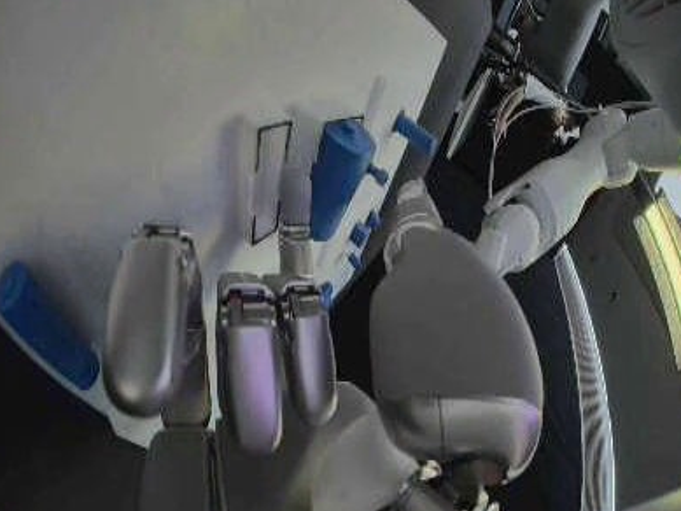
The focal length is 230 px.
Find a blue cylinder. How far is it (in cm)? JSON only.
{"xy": [345, 153], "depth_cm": 11.2}
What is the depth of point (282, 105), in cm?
10.2
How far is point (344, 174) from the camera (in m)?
0.12
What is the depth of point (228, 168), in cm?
9.6
